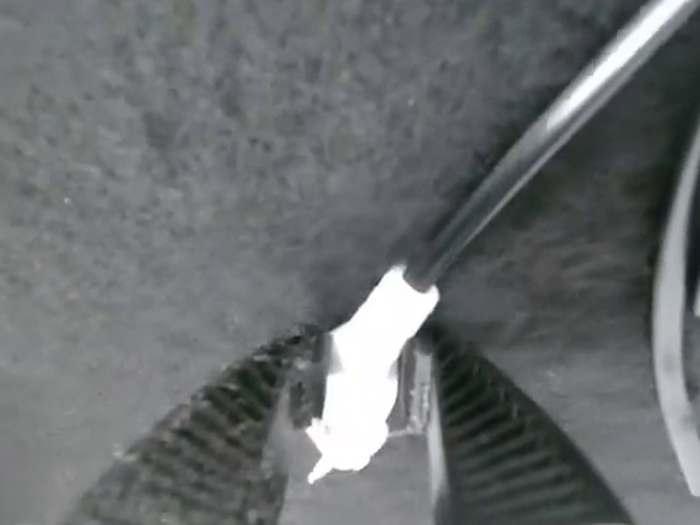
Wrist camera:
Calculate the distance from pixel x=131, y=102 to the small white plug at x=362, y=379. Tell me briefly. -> Straight line: 6.1 cm.
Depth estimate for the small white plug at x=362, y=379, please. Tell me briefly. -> About 11.9 cm from the camera.
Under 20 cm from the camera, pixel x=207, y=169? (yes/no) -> yes
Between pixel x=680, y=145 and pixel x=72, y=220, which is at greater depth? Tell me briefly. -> That would be pixel x=72, y=220.
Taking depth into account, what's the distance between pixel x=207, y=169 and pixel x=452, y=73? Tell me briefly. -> roughly 3.7 cm
